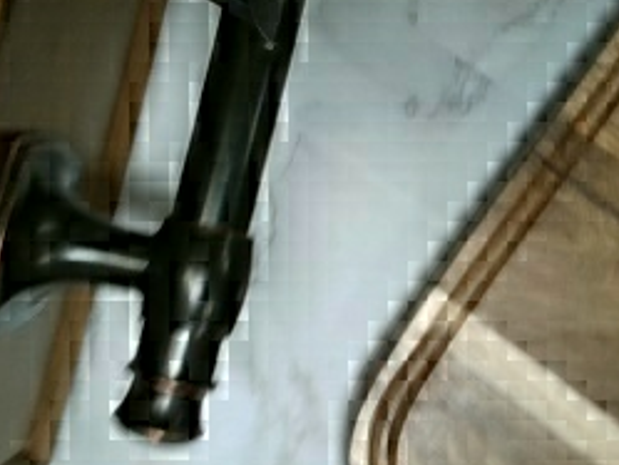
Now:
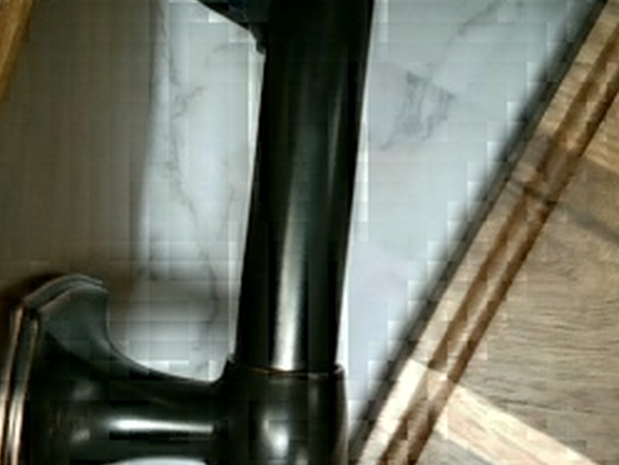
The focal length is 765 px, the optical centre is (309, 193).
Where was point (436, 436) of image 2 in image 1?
[447, 355]
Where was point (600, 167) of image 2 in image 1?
[605, 152]
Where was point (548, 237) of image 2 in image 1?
[557, 203]
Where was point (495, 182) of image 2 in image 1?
[518, 155]
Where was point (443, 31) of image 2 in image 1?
[488, 26]
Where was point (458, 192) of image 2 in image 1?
[485, 161]
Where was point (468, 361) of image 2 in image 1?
[482, 296]
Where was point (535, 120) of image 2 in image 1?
[555, 111]
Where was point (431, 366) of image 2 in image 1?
[450, 297]
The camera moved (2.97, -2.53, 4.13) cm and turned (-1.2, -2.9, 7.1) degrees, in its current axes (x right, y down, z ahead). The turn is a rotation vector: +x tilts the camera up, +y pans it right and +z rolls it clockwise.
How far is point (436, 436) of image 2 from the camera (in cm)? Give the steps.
Same point in image 1: (447, 355)
Lens distortion: small
Corrected for the turn = (447, 355) rotated by (1.2, 2.9, -7.1) degrees = (505, 319)
Disparity in y = 319 - 436 = -117 px
Pixels from centre = 319 - 193 = 126 px
Depth = (focal length * move down - pixels from centre * move ahead) / disparity = (765 * (-2.53) - 126 * 4.13) / (-117) = (-1935.45 - 520.38) / (-117) = -2455.83 / (-117) = 21.0 cm
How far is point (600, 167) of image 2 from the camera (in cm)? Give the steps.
Same point in image 1: (605, 152)
Lens distortion: small
Corrected for the turn = (605, 152) rotated by (1.2, 2.9, -7.1) degrees = (642, 95)
Disparity in y = 95 - 167 = -72 px
Pixels from centre = 95 - 193 = -98 px
Depth = (focal length * move down - pixels from centre * move ahead) / disparity = (765 * (-2.53) - (-98) * 4.13) / (-72) = (-1935.45 - (-404.74)) / (-72) = -1530.71 / (-72) = 21.3 cm
